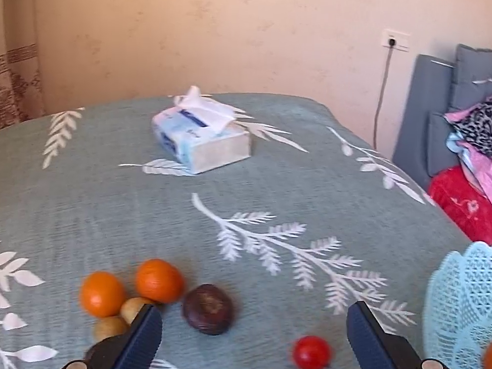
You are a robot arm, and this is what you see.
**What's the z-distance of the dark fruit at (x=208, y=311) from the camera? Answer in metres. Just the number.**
0.217

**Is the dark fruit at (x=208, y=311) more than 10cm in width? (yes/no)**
no

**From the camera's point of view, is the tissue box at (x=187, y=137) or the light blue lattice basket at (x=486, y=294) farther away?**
tissue box

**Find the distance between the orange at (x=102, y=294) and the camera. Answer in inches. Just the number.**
8.0

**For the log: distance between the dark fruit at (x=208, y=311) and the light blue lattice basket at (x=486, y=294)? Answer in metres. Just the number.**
0.269

